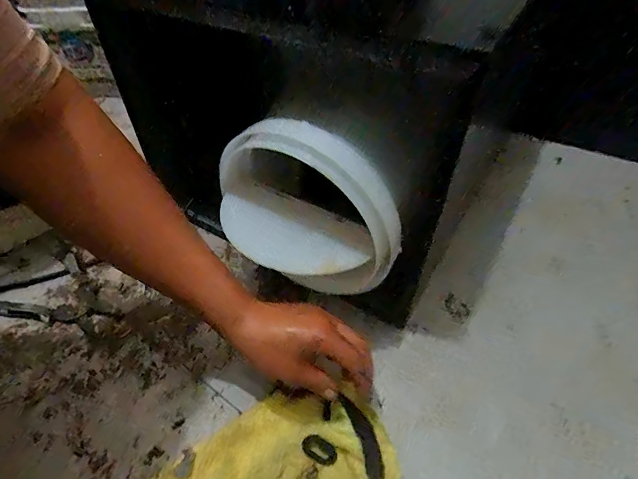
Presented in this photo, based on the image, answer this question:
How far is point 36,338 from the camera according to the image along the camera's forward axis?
0.443 metres

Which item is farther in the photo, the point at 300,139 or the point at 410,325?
the point at 410,325

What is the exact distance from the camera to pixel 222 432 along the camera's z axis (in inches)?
14.94

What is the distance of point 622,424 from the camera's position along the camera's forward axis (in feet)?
1.348

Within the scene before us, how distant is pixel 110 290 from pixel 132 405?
160 millimetres

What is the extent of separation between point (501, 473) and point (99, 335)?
17.54 inches

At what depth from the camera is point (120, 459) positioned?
364 millimetres

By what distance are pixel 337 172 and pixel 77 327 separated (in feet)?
1.227

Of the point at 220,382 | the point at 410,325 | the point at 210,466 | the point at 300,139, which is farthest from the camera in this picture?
the point at 410,325

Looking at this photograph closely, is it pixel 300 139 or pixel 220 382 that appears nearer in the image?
pixel 300 139

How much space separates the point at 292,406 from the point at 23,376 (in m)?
0.303

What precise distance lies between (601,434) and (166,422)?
1.398ft

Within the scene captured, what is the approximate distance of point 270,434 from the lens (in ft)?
1.230

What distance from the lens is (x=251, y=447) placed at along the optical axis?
36.7cm

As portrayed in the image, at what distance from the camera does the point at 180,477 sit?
349mm

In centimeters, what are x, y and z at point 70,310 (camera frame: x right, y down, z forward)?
(-31.1, 8.8, 46.7)

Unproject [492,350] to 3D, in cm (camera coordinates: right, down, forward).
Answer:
(19.4, 12.5, 46.3)

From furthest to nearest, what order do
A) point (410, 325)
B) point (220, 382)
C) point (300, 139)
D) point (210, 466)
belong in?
point (410, 325) → point (220, 382) → point (210, 466) → point (300, 139)

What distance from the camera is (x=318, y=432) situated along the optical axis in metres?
0.372

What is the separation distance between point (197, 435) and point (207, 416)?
0.77 inches

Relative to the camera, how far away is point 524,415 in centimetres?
41.5

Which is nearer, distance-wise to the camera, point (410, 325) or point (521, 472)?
point (521, 472)

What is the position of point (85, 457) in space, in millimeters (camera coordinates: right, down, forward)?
(-228, 212, 366)
